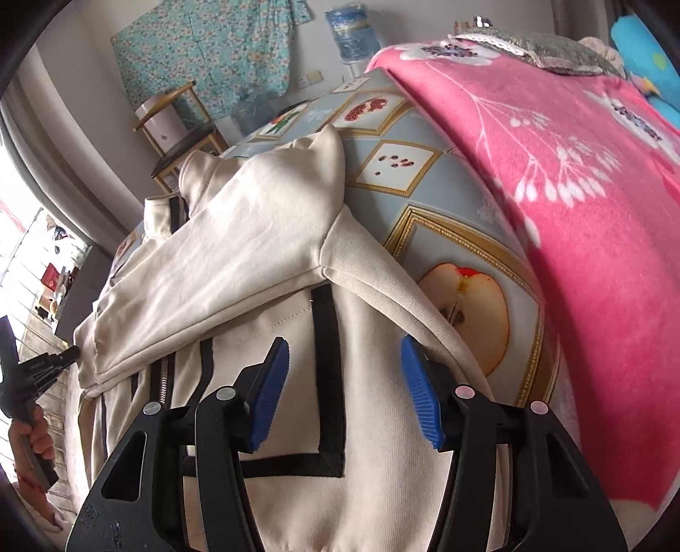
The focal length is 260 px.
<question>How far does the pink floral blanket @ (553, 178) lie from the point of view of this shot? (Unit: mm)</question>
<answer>About 147 millimetres</answer>
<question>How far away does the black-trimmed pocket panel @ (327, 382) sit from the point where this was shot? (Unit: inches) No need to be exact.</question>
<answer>About 5 inches</answer>
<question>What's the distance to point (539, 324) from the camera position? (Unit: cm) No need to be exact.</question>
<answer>About 11 centimetres</answer>
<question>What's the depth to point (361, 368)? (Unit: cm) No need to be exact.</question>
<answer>About 13 centimetres</answer>
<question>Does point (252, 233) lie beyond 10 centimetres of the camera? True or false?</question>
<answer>True</answer>
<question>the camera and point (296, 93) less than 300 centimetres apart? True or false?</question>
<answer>True</answer>
